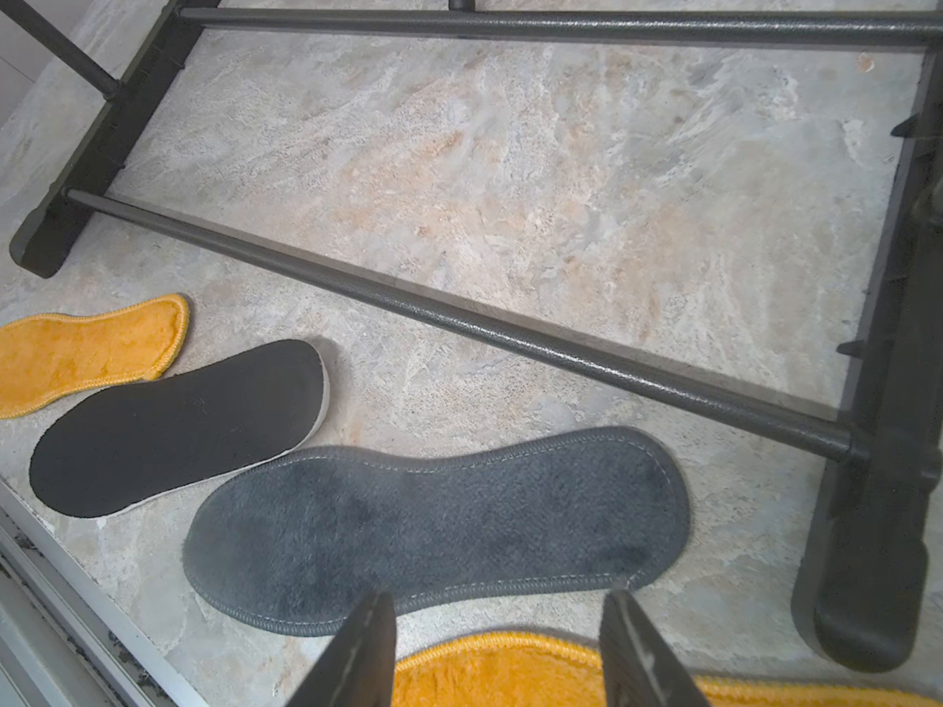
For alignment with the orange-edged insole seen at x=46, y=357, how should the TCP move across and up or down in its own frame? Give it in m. You'd move 0.343 meters to the left and 0.083 meters down.
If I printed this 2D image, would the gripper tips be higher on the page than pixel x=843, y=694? Yes.
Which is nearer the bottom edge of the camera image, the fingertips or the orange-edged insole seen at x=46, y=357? The fingertips are nearer the bottom of the camera image than the orange-edged insole seen at x=46, y=357.
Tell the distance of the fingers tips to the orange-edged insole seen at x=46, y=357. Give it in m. I estimate 0.433 meters.
